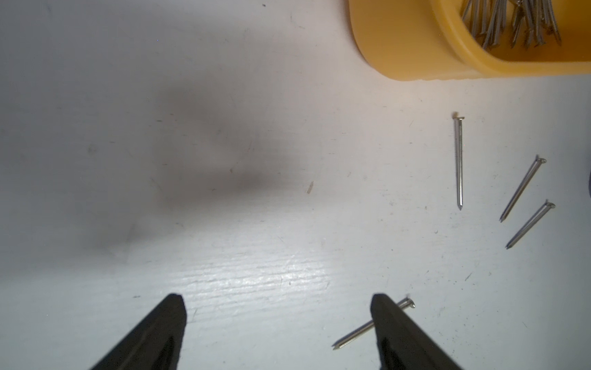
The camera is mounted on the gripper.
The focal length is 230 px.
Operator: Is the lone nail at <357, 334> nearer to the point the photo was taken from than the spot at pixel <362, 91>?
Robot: no
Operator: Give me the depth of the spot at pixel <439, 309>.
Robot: 22.2 cm
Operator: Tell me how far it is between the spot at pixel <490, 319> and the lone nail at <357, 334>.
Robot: 17.1 cm
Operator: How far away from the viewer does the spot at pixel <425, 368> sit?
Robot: 6.6 cm
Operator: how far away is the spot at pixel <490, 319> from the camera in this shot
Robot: 25.8 cm
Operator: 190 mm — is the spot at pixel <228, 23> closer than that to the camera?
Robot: yes
